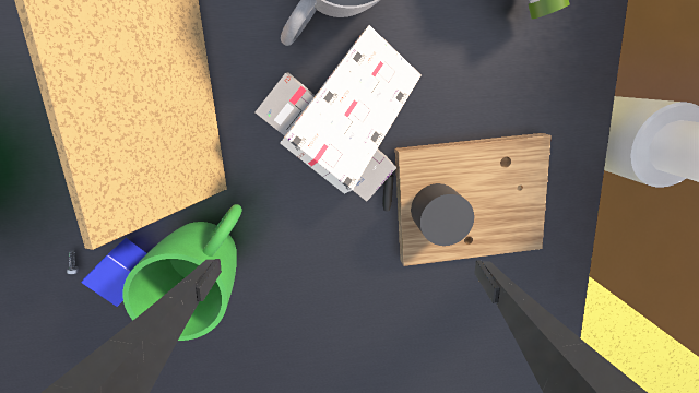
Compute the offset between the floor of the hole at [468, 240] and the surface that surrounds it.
11 millimetres
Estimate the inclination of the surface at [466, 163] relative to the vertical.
90 degrees
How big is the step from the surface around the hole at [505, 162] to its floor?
8 millimetres
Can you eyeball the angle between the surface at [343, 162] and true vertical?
54 degrees
